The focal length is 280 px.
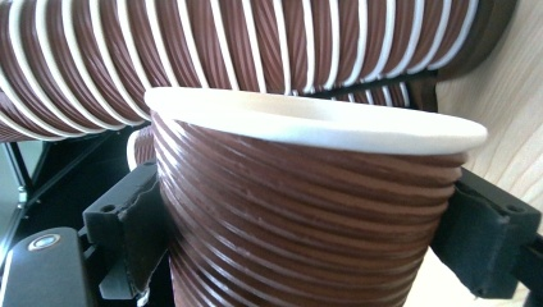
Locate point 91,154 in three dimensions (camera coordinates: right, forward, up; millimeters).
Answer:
(-938, 1448, -5)

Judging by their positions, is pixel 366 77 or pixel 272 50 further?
pixel 366 77

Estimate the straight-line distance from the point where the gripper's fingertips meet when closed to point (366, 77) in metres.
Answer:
0.093

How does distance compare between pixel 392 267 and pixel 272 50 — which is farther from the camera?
pixel 272 50

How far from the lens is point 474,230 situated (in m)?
0.069

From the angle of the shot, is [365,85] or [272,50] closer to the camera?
[272,50]

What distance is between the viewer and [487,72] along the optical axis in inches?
6.02

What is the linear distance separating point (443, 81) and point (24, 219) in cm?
179.7

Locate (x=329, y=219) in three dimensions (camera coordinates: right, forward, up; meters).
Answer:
(0.011, 0.052, -0.012)

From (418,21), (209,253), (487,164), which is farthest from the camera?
(487,164)

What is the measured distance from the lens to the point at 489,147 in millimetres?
162

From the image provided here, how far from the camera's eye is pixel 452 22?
0.464 feet

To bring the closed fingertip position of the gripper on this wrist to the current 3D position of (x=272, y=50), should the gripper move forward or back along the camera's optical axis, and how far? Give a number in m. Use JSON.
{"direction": "forward", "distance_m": 0.031}

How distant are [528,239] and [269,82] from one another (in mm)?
128

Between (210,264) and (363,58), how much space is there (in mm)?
135

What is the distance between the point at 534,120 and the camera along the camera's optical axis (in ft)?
0.429

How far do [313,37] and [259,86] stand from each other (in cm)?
4.0

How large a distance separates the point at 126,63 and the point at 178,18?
36mm

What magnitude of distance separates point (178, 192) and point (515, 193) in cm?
17.6

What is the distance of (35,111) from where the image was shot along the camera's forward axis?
0.155 metres

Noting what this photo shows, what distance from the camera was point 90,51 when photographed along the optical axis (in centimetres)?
14.0

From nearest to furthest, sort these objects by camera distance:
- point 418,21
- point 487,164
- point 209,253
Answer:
point 209,253
point 418,21
point 487,164

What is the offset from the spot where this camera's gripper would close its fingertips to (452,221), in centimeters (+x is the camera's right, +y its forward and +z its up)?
(4.1, -3.7, -1.2)

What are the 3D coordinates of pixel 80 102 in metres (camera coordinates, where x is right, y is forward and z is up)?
(-0.106, 0.153, 0.028)

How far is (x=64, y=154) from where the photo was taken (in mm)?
1487

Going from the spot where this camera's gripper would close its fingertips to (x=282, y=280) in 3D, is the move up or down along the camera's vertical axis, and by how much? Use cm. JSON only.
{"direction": "down", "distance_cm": 2.0}

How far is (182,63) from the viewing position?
14.4cm
